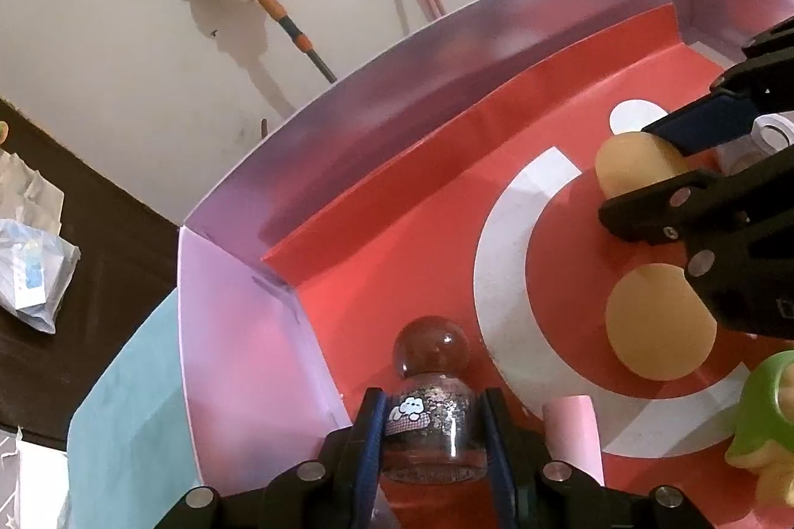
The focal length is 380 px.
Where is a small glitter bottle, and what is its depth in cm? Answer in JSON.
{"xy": [429, 444], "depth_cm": 9.3}
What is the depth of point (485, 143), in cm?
15.3
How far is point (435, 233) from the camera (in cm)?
15.8
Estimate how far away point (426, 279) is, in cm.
15.2
